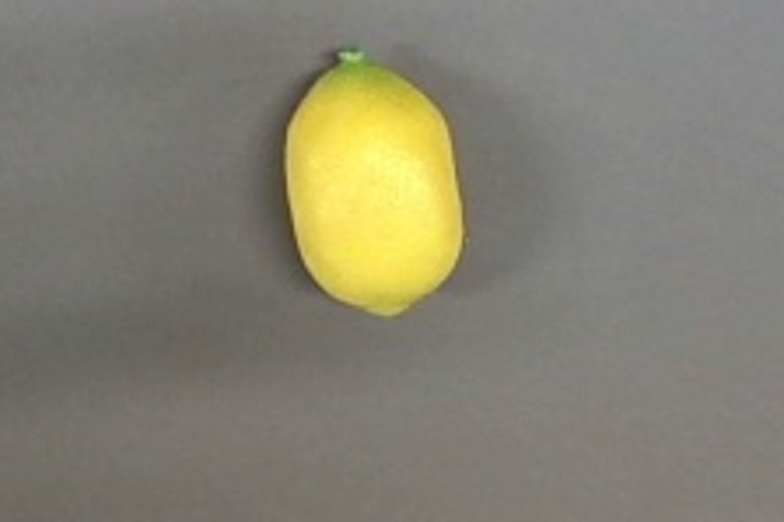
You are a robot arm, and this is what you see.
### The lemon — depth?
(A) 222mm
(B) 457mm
B

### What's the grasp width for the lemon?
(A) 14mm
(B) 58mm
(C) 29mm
B

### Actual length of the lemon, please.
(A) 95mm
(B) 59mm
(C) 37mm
A

